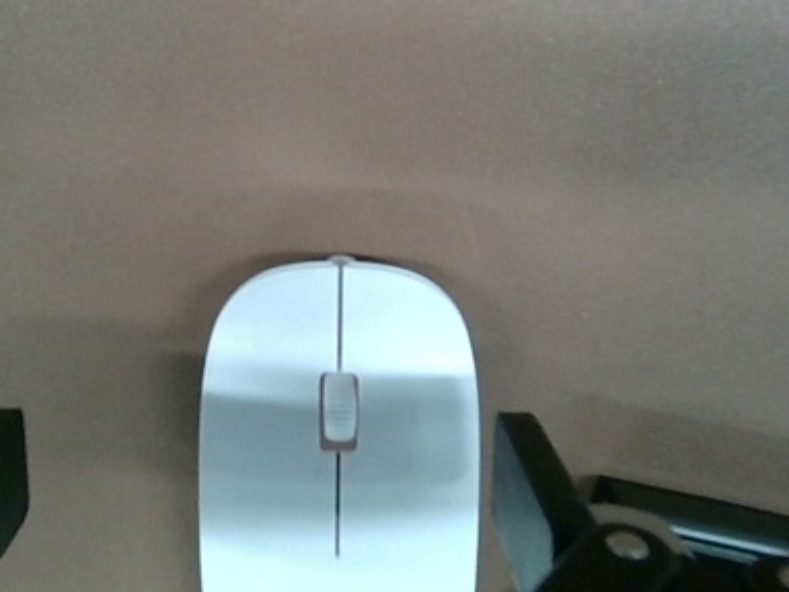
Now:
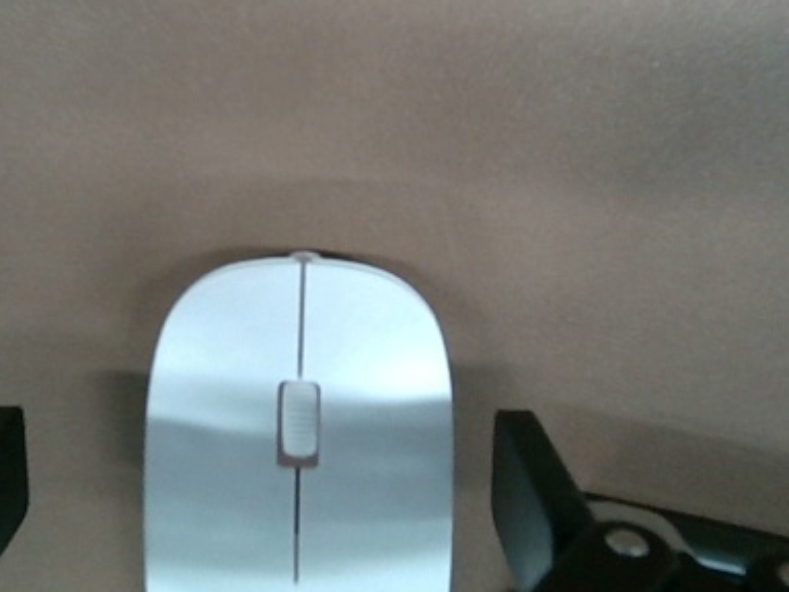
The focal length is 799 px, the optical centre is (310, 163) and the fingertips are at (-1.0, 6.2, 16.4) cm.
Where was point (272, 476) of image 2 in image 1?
[316, 458]
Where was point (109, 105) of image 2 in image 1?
[161, 124]
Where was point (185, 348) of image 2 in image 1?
[235, 345]
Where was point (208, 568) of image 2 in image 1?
[258, 542]
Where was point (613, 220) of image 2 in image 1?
[622, 224]
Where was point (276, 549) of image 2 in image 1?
[320, 525]
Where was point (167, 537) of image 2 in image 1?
[220, 513]
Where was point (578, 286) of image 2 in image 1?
[590, 285]
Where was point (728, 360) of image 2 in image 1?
[730, 352]
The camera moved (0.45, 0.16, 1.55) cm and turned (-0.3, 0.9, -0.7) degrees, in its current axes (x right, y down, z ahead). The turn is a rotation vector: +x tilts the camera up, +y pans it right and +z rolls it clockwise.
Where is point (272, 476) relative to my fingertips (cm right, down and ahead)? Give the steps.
Same point in image 1: (316, 458)
Lens distortion: small
With the camera's turn undone = (316, 458) rotated by (0.3, -0.9, 0.7) degrees = (300, 453)
Parallax in x = 300 - 272 = 28 px
Pixels from centre = 300 - 310 = -10 px
Depth = (focal length * move right - pixels from centre * move ahead) / parallax = (799 * 0.45 - (-10) * 1.55) / 28 = (359.55 - (-15.5)) / 28 = 375.05 / 28 = 13.4 cm
Right of the camera = (x - centre x) * depth / focal length = (272 - 310) * 13.4 / 799 = -0.6 cm
Down from the camera = (y - centre y) * depth / focal length = (476 - 163) * 13.4 / 799 = 5.2 cm
From the fingertips = (right, down, depth) - fingertips = (-0.6, 5.2, 13.4) - (-1.0, 6.2, 16.4) = (0.4, -1.0, -3.0) cm
Would the fingertips close on that exact spot? maybe
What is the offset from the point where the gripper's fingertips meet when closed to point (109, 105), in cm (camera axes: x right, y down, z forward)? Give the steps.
Same point in image 1: (161, 124)
Lens distortion: small
With the camera's turn undone = (161, 124) rotated by (0.3, -0.9, 0.7) degrees = (148, 118)
Parallax in x = 148 - 109 = 39 px
Pixels from centre = 148 - 310 = -162 px
Depth = (focal length * move right - pixels from centre * move ahead) / parallax = (799 * 0.45 - (-162) * 1.55) / 39 = (359.55 - (-251.1)) / 39 = 610.65 / 39 = 15.7 cm
Right of the camera = (x - centre x) * depth / focal length = (109 - 310) * 15.7 / 799 = -3.9 cm
Down from the camera = (y - centre y) * depth / focal length = (105 - 163) * 15.7 / 799 = -1.1 cm
From the fingertips = (right, down, depth) - fingertips = (-3.9, -1.1, 15.7) - (-1.0, 6.2, 16.4) = (-2.9, -7.3, -0.7) cm
Would the fingertips close on that exact spot? no
